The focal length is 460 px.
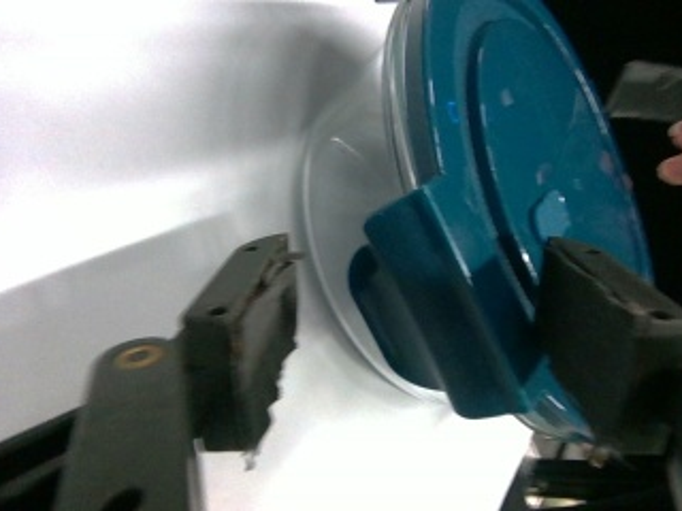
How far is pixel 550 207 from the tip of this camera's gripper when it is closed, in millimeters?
37

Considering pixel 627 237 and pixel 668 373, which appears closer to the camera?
pixel 668 373

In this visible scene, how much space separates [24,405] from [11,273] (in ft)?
0.085

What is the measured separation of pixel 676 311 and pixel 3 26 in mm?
141

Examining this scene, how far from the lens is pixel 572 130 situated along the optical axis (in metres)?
0.148

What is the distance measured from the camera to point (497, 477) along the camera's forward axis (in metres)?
0.190

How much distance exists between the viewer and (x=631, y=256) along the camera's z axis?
0.161m

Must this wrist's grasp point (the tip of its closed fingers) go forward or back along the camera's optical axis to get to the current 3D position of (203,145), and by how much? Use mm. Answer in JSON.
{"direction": "forward", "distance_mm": 22}

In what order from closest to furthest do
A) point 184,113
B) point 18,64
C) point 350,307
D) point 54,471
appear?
point 54,471 < point 18,64 < point 184,113 < point 350,307

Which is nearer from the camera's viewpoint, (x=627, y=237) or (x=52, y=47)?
(x=52, y=47)

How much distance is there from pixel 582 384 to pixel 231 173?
4.16 inches

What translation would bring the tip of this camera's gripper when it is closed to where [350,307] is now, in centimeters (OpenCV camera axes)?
(-1.4, 1.5, 4.5)

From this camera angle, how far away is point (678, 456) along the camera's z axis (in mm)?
59

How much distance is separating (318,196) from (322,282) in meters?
0.030

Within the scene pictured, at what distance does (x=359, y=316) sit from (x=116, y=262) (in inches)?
3.02

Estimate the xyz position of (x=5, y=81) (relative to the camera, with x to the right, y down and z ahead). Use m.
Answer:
(-0.072, -0.037, 0.103)

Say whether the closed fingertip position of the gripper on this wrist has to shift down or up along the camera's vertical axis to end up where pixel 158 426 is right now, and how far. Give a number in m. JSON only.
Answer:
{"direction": "down", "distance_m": 0.017}

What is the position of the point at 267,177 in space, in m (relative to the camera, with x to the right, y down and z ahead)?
(-0.023, -0.024, 0.145)

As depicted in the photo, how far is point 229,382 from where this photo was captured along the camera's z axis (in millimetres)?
70

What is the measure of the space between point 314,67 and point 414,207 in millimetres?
110

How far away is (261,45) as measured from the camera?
0.515 feet

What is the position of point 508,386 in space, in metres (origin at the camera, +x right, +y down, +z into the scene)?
(0.032, 0.025, 0.086)

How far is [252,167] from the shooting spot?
0.468 ft

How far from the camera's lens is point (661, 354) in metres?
0.060

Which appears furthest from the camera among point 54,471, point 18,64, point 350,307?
point 350,307

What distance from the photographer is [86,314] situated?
0.103 m

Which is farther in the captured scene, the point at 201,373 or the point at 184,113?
the point at 184,113
